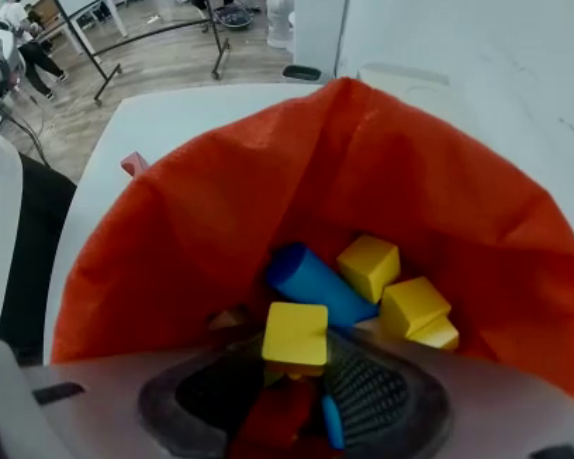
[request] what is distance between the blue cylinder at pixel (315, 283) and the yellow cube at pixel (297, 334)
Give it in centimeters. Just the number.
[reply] 2.8
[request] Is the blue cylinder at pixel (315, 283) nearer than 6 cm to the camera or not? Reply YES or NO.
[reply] NO
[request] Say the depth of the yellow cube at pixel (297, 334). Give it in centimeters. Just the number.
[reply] 10.2
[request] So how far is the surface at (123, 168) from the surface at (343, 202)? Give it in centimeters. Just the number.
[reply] 31.7
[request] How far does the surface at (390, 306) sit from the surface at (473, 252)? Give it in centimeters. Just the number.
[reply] 6.6
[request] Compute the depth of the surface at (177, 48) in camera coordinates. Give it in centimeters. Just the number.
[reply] 164.1
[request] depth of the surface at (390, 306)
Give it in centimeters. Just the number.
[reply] 12.0
